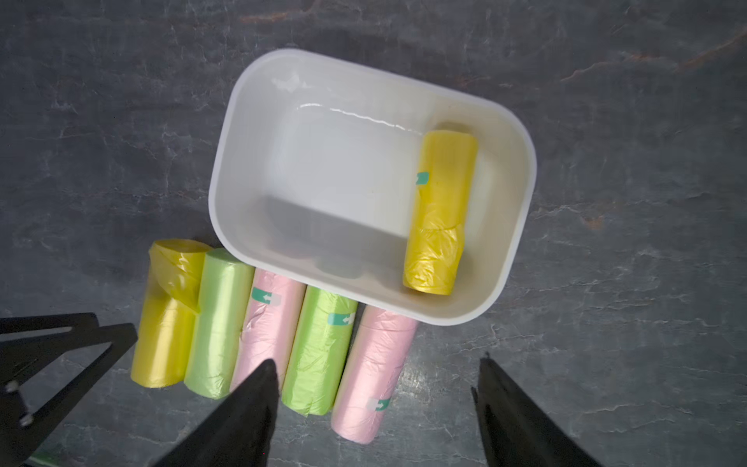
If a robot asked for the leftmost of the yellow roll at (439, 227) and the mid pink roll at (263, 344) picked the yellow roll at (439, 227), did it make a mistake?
yes

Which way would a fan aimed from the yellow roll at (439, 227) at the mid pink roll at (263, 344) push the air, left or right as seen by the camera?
left

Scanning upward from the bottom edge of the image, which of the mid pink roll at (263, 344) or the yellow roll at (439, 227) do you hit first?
the mid pink roll

